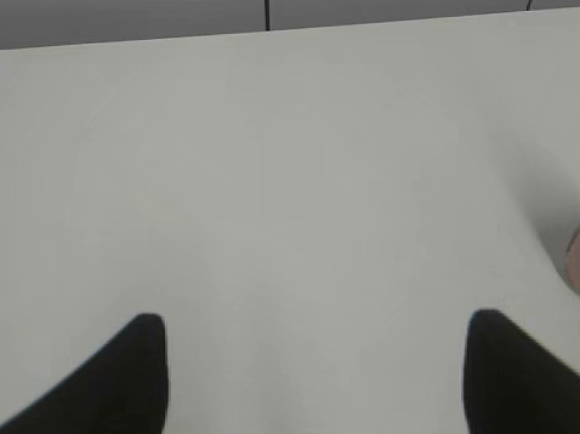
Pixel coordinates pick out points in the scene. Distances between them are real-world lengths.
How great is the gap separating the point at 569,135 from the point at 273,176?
0.279m

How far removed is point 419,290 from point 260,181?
0.166 meters

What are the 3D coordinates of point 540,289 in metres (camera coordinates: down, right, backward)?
(0.051, 0.179, -0.429)

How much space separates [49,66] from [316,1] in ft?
1.101

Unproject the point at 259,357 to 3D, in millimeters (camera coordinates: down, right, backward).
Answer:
(91, -20, -395)

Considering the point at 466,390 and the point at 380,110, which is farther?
the point at 380,110

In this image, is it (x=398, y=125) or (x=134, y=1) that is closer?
(x=398, y=125)

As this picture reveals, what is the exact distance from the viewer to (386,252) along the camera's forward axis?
1.488ft

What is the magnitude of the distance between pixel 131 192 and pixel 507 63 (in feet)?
1.371

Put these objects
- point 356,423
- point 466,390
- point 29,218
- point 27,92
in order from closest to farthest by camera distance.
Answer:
point 466,390 < point 356,423 < point 29,218 < point 27,92

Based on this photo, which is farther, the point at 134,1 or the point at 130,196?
the point at 134,1

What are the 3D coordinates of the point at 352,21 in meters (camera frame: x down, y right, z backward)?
(-0.262, 0.084, -0.784)

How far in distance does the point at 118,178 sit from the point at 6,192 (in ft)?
0.295

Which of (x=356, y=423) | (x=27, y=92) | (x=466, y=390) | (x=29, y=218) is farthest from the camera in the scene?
(x=27, y=92)

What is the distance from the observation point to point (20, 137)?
556mm

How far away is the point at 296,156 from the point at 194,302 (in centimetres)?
17.2

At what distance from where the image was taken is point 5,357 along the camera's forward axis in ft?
1.309

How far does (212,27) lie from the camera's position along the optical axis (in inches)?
30.07

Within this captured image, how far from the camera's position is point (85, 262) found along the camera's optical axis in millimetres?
452

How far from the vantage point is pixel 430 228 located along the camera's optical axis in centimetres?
47.0

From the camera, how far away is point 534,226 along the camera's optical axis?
471 millimetres

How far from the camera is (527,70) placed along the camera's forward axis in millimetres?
626

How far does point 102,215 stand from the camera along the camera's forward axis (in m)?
0.485
